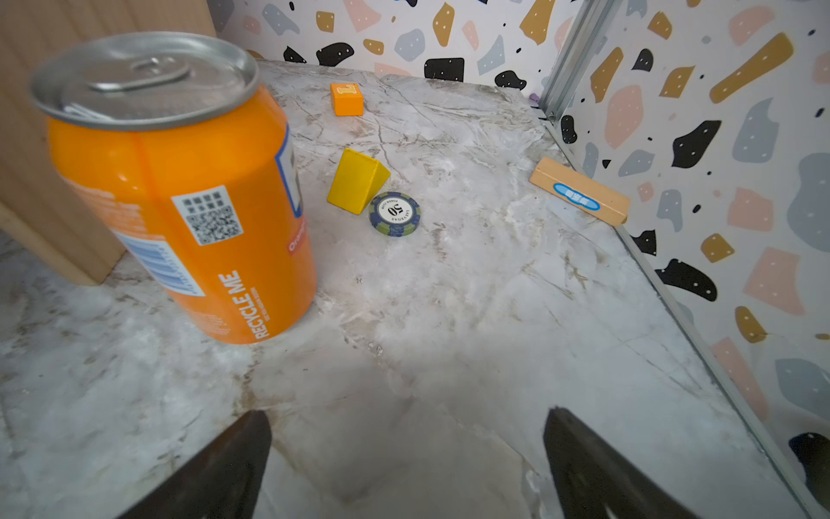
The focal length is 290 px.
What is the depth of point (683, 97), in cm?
27.7
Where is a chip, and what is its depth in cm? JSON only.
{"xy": [396, 209], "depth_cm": 22.6}
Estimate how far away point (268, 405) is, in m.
0.14
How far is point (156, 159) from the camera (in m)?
0.07
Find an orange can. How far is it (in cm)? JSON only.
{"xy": [171, 146], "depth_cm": 7.5}
